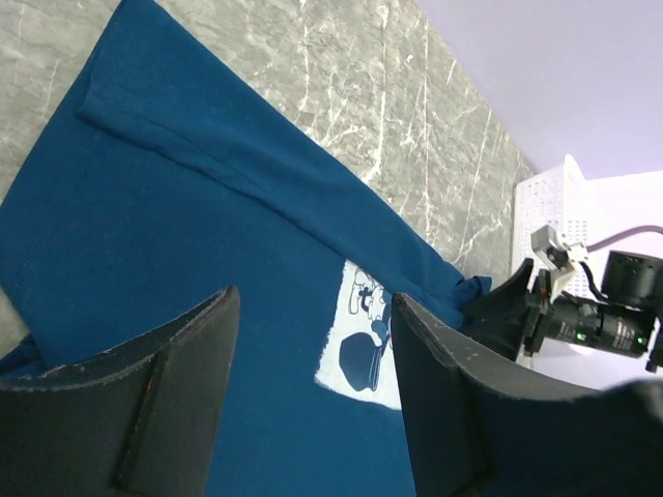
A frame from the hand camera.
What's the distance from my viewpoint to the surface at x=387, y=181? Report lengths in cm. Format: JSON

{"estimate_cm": 47.7}

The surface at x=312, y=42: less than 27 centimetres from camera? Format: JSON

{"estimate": false}

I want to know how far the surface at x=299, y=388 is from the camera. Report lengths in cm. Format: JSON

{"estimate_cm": 35.2}

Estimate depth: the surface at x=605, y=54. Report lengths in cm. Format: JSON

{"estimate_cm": 58.9}

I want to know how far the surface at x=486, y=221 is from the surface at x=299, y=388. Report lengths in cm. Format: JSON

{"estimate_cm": 48.5}

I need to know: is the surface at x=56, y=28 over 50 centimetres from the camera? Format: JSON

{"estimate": false}

